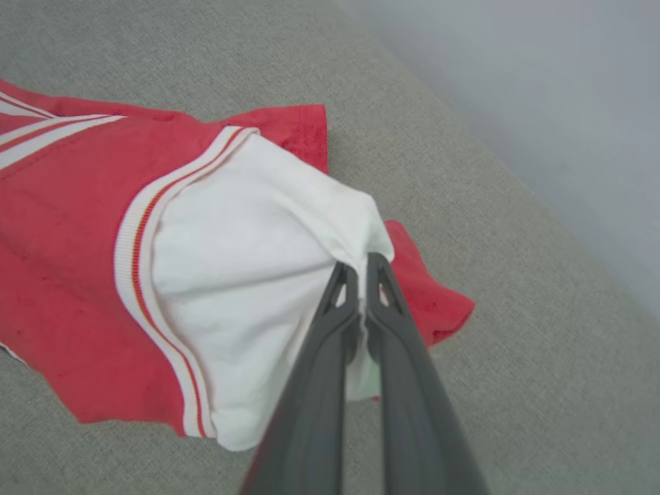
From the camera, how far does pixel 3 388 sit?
0.175 m

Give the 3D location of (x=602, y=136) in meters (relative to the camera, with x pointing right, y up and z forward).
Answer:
(0.305, 0.125, 0.343)

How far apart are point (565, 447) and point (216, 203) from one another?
26.2 centimetres

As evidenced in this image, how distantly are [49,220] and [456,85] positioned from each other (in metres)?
0.465

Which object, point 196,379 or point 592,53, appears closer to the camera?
point 196,379

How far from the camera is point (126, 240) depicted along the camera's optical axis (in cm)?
13.3

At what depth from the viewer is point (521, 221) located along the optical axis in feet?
0.855

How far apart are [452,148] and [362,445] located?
0.750ft

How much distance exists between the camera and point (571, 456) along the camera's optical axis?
0.675ft

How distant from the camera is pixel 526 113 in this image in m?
0.394

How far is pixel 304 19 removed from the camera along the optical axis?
0.940 ft

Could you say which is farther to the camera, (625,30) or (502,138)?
(502,138)

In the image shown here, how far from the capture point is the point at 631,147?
0.327m

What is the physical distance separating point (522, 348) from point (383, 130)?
0.191m

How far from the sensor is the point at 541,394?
21.4 cm

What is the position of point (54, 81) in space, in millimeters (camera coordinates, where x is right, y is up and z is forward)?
(-180, 109, 224)

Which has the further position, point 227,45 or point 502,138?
point 502,138

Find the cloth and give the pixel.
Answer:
(359, 264)
